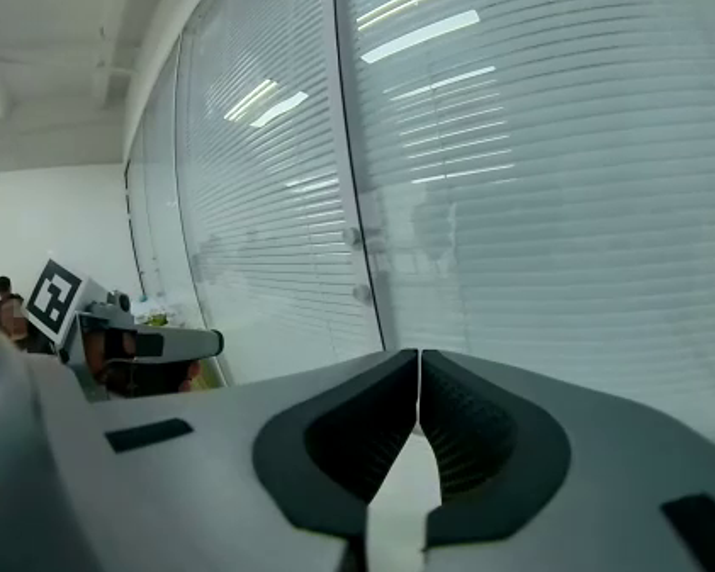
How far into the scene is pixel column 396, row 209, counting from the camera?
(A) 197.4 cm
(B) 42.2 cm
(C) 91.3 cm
B
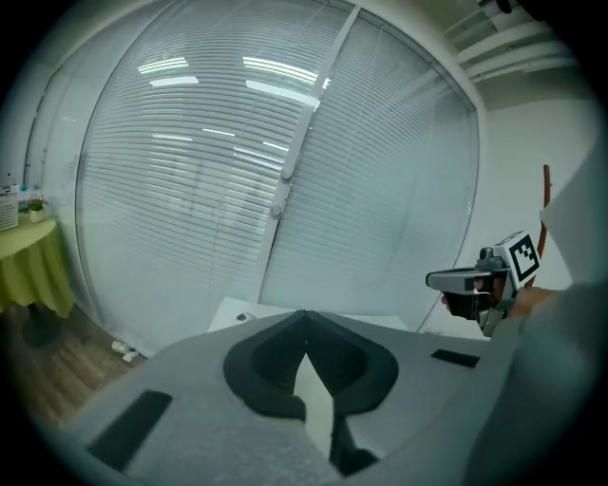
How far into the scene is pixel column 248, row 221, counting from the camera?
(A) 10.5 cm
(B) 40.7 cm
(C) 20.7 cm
B
